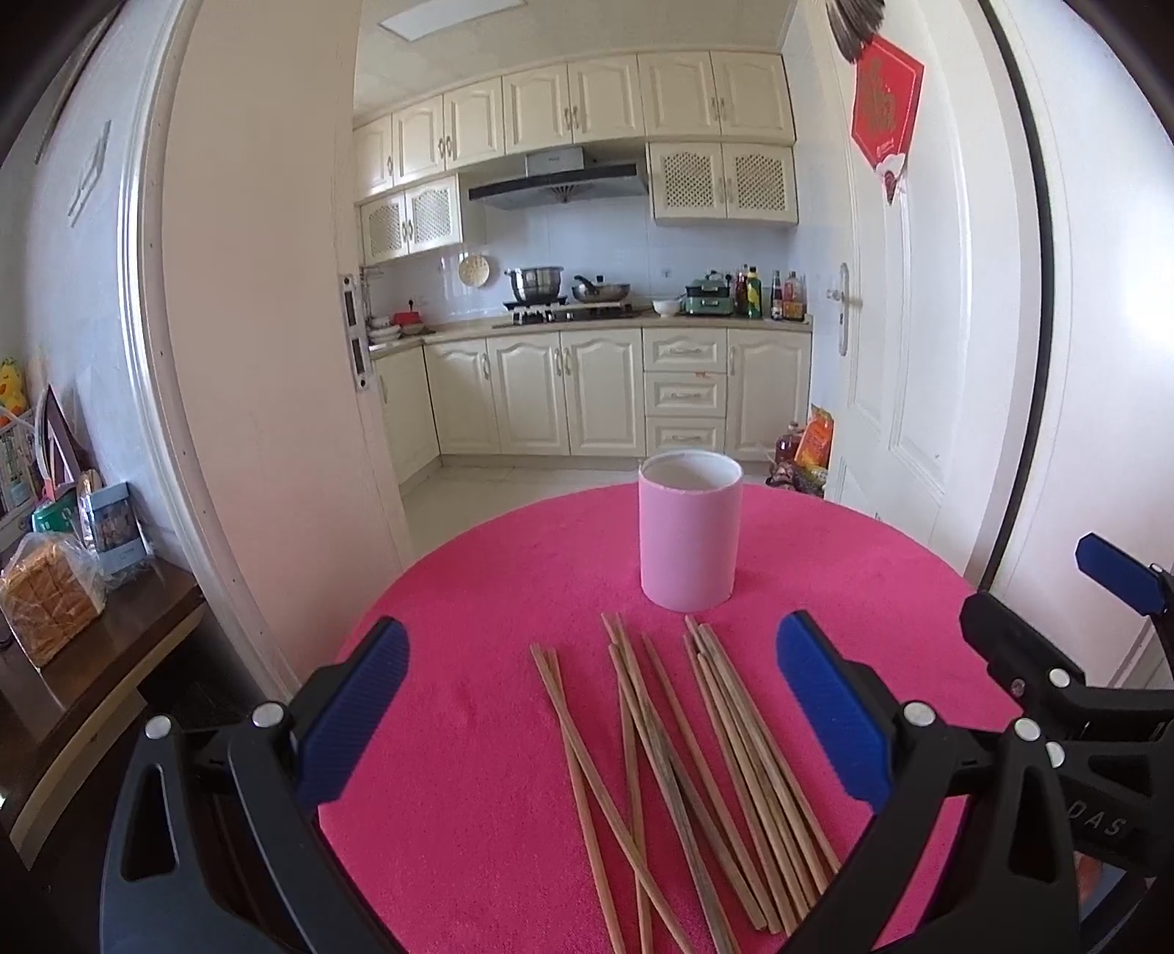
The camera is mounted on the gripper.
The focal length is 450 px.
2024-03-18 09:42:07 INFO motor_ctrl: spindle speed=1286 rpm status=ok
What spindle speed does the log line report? 1286 rpm
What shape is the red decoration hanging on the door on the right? Roughly a hexagon
Edge to edge, how wide is the upright pink cup at (687, 528) (cm)? 7.7 cm wide.
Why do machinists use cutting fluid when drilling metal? It cools and lubricates the drill bit, so it cuts better and lasts longer.
Of the upright pink cup at (687, 528) and the round pink table at (469, 734), which lies nearer to the camera? It's the round pink table.
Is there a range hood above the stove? Yes, there is.
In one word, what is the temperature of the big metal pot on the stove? Unknown
